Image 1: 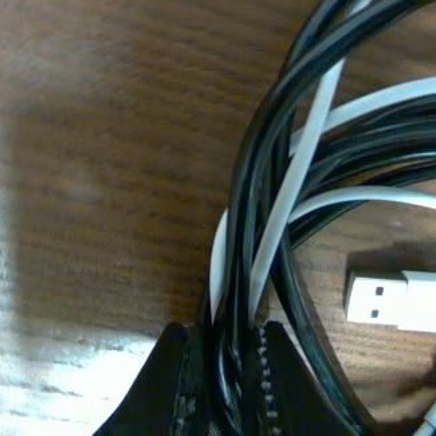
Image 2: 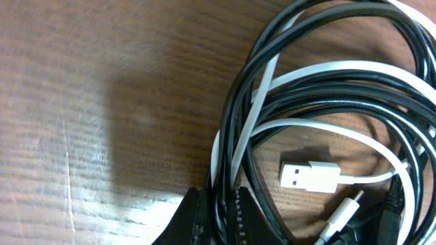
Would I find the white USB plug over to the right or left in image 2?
right
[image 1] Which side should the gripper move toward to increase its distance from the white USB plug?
left
